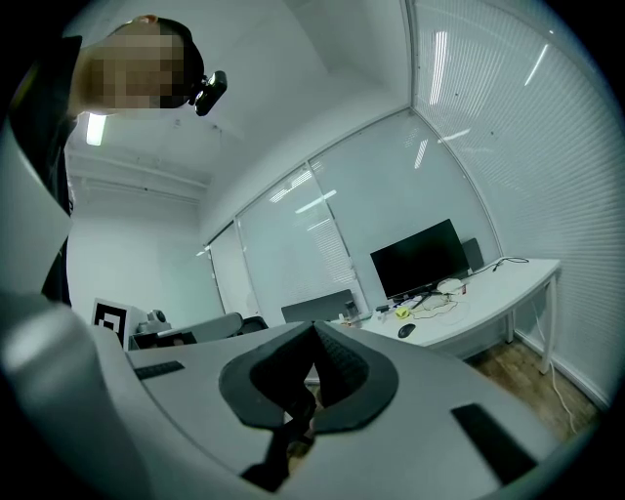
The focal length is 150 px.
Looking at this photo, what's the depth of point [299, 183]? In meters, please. 1.54
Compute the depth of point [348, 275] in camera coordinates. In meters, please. 1.28
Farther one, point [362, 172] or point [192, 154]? point [192, 154]
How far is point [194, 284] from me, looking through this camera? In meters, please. 2.03
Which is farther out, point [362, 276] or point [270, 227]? point [270, 227]
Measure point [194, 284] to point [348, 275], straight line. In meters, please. 2.44
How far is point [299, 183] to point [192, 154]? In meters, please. 2.21
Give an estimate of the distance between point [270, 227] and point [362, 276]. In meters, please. 1.16
